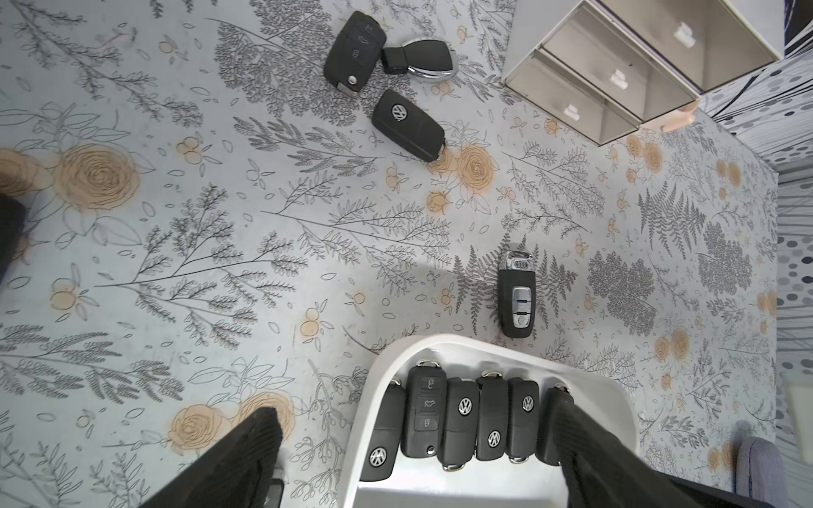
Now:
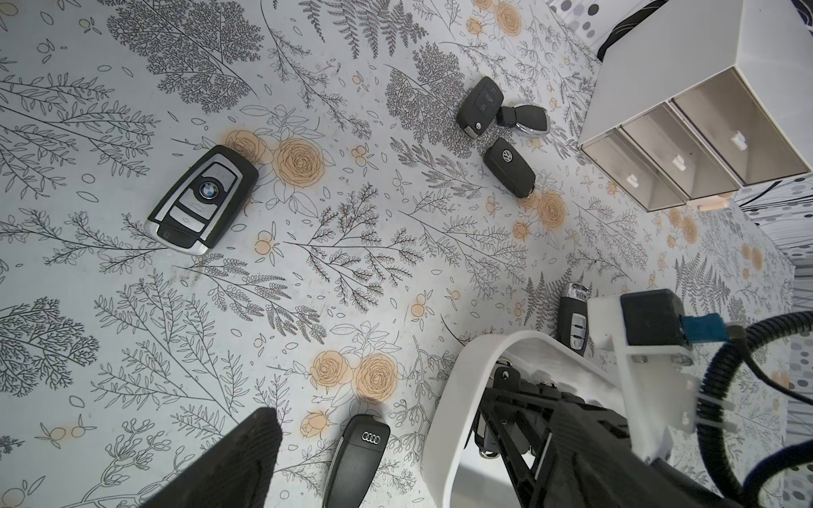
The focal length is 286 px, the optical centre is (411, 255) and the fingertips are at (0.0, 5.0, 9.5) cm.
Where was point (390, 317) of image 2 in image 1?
[272, 345]
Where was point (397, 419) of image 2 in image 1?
[302, 461]
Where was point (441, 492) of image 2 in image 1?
out of view
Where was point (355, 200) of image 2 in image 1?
[195, 211]
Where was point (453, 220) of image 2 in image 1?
[342, 208]
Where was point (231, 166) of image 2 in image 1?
out of view
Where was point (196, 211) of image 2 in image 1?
out of view
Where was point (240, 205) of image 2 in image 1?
[11, 253]
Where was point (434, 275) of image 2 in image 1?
[326, 281]
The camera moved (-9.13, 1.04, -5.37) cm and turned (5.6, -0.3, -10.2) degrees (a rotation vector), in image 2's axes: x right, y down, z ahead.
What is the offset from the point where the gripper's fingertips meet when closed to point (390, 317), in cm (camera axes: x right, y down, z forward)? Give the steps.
In image 1: (272, 345)
Lens distortion: small
Corrected for the turn = (272, 345) rotated by (-5.6, 0.3, 10.2) degrees = (253, 349)
Shift in x = 253 - 390 = -137 px
Pixels from centre = 253 - 411 = -158 px
Depth = (focal length * move right - pixels from centre * move ahead) / shift = (286 * (-9.13) - (-158) * (-5.37)) / (-137) = (-2611.18 - 848.46) / (-137) = -3459.64 / (-137) = 25.3 cm
Right of the camera ≈ -1.8 cm
Down from the camera ≈ 5.1 cm
From the fingertips = (right, down, depth) - fingertips = (-1.8, 5.1, 25.3) - (0.0, 5.0, 9.5) = (-1.8, 0.1, 15.8) cm
If I closed now, would that point be between the fingertips? no
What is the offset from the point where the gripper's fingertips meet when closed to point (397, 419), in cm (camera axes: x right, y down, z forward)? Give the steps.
In image 1: (302, 461)
Lens distortion: small
Corrected for the turn = (302, 461) rotated by (-5.6, 0.3, 10.2) degrees = (256, 481)
Shift in x = 256 - 397 = -141 px
Pixels from centre = 256 - 411 = -155 px
Depth = (focal length * move right - pixels from centre * move ahead) / shift = (286 * (-9.13) - (-155) * (-5.37)) / (-141) = (-2611.18 - 832.35) / (-141) = -3443.53 / (-141) = 24.4 cm
Right of the camera ≈ -1.2 cm
Down from the camera ≈ 13.1 cm
From the fingertips = (right, down, depth) - fingertips = (-1.2, 13.1, 24.4) - (0.0, 5.0, 9.5) = (-1.2, 8.1, 14.9) cm
If I closed now, would that point be between the fingertips? no
